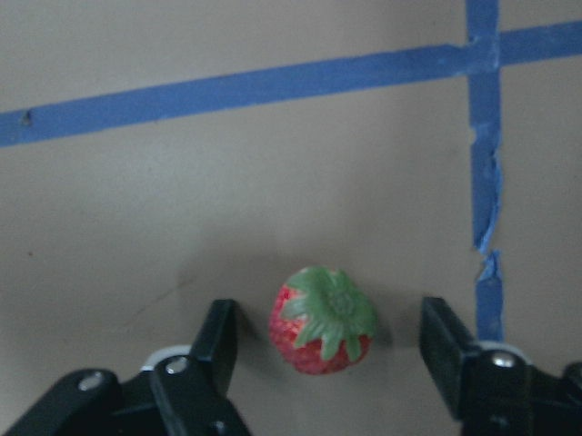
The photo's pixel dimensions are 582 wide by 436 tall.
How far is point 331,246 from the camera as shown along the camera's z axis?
5.55 inches

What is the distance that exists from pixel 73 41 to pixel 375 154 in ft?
0.312

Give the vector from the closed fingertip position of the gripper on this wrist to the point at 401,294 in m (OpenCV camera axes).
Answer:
(0.024, -0.012, -0.013)

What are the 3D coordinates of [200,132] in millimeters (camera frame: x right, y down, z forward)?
(-30, -26, 130)

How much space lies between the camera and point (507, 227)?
14.1 cm

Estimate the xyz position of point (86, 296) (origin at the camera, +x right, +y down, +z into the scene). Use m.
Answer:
(-0.071, 0.027, 0.143)

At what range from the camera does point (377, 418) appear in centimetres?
15.9

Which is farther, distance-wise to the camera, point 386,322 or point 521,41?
point 386,322

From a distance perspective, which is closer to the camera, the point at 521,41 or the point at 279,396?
the point at 521,41

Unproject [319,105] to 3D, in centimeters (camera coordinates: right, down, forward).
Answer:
(0.6, -3.4, 12.9)

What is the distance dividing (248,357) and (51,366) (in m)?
0.070

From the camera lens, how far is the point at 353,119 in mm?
130

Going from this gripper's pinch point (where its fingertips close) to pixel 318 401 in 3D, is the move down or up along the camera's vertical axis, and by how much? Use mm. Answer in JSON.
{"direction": "down", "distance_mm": 29}

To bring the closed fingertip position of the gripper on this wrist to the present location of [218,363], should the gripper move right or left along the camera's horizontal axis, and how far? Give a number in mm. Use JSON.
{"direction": "left", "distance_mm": 34}

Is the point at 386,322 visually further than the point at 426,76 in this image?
Yes

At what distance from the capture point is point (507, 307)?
0.489 feet

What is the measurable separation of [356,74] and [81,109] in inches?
3.27

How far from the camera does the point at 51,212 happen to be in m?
0.135

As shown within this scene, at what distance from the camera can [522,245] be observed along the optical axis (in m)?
0.143

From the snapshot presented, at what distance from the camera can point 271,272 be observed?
0.143 m

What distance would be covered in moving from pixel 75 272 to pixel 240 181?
6.3 cm

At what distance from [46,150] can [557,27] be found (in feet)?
0.519

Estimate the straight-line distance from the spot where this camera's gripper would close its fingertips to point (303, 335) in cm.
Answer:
3.6

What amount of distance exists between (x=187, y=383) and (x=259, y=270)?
0.050m

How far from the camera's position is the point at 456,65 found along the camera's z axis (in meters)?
0.127
